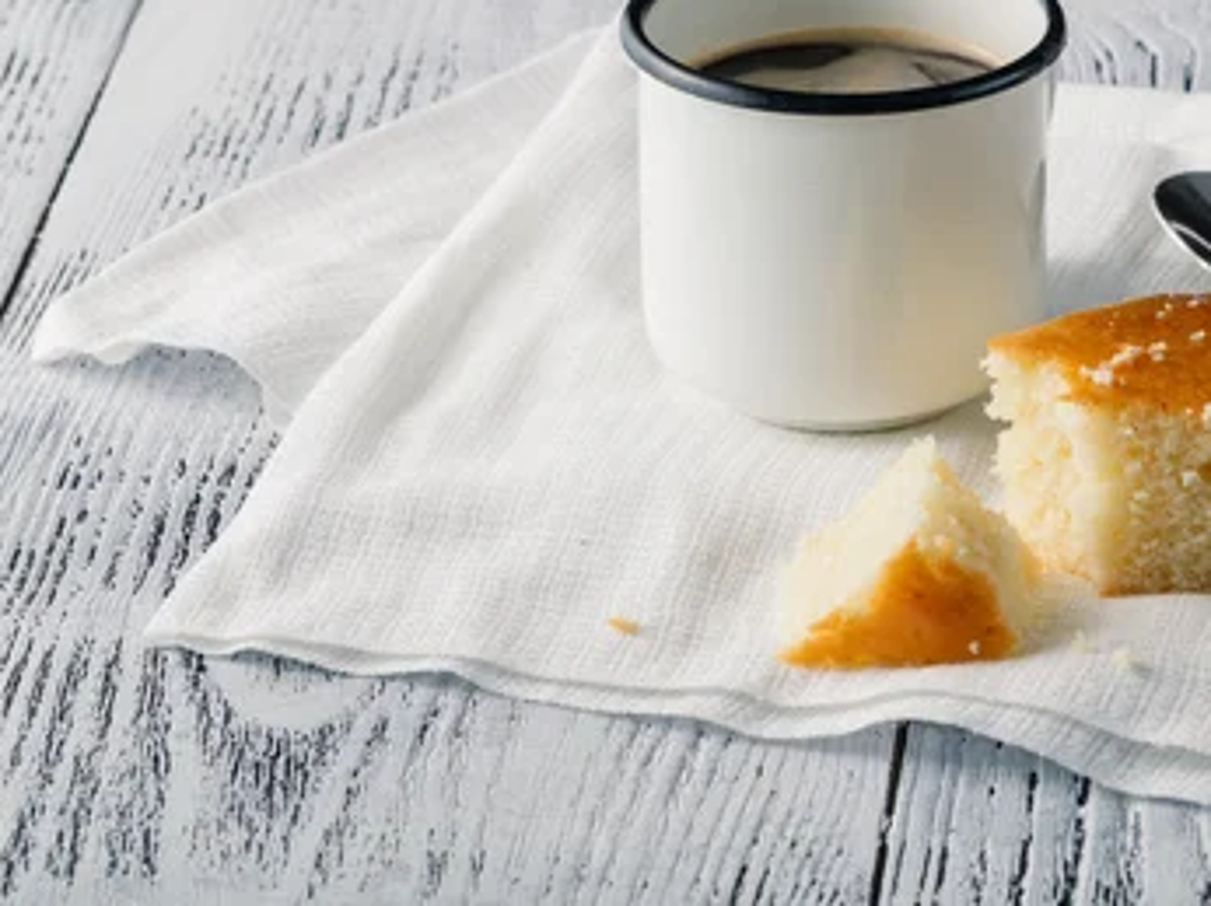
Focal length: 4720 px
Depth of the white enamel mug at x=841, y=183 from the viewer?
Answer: around 0.878 meters
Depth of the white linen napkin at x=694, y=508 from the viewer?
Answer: around 0.876 meters
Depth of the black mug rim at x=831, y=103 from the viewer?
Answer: around 0.869 meters
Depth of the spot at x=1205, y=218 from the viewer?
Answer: around 0.979 meters
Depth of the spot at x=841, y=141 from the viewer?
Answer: around 0.873 meters
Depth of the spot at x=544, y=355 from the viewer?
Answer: around 0.932 meters
